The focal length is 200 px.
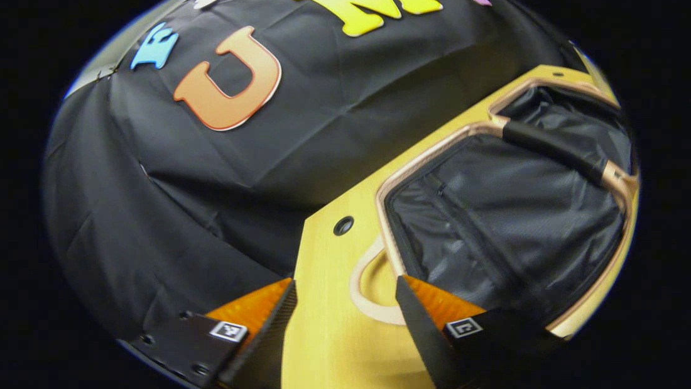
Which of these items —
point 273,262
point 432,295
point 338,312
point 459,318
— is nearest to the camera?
point 459,318

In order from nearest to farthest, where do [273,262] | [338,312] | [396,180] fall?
1. [338,312]
2. [396,180]
3. [273,262]

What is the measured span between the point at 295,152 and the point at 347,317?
1.210 ft

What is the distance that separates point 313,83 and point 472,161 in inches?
13.48

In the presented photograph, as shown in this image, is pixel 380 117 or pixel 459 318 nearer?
pixel 459 318

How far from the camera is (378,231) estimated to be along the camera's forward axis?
31.8 cm

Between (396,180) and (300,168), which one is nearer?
(396,180)

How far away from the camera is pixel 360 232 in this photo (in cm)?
34.5

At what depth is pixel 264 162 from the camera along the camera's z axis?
1.387 feet

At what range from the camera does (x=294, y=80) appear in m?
0.343

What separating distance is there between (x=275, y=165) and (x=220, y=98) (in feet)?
0.775

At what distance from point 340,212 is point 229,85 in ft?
1.412

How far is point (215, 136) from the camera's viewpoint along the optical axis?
1.265 ft

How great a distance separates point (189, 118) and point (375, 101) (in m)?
0.462

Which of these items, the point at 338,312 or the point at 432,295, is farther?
the point at 338,312

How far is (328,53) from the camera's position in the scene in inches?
12.41

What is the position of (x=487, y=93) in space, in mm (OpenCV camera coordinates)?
(373, -305, 362)

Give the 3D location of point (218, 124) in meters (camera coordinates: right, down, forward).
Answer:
(-0.300, -0.187, 0.373)

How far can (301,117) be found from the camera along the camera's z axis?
0.384m

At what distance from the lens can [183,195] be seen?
1.306 ft

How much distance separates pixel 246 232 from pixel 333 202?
0.260 m

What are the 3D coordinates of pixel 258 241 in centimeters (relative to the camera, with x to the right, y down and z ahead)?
(-24.5, 15.0, 50.9)

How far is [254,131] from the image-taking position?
0.390 m
